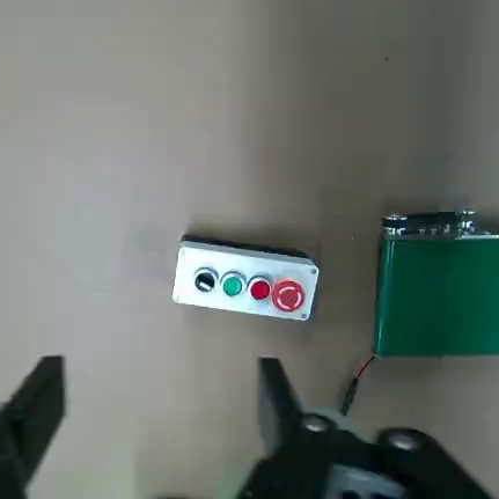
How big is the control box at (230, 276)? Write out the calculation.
Physical size: about 17.0 cm
Edge pixels: (176, 269), (314, 288)
Size in pixels = sqrt((314 - 176)^2 + (288 - 269)^2) = 139 px
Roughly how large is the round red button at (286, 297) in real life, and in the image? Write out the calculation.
Physical size: about 3.7 cm
Edge pixels: (277, 307), (299, 285)
Size in pixels = sqrt((299 - 277)^2 + (307 - 285)^2) = 31 px
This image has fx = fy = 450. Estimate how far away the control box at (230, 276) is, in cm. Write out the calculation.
Depth = focal length * physical size / size in pixels = 450 * 17.0 / 139 = 55.0 cm
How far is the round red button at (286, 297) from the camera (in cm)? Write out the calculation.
Depth = focal length * physical size / size in pixels = 450 * 3.7 / 31 = 53.7 cm
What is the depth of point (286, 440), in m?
0.103
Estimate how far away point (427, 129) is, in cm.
56.8
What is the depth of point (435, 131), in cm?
56.8
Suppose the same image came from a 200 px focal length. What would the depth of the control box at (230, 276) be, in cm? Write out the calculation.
Depth = focal length * physical size / size in pixels = 200 * 17.0 / 139 = 24.5 cm
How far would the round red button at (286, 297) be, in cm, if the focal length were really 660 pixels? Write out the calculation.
Depth = focal length * physical size / size in pixels = 660 * 3.7 / 31 = 78.8 cm
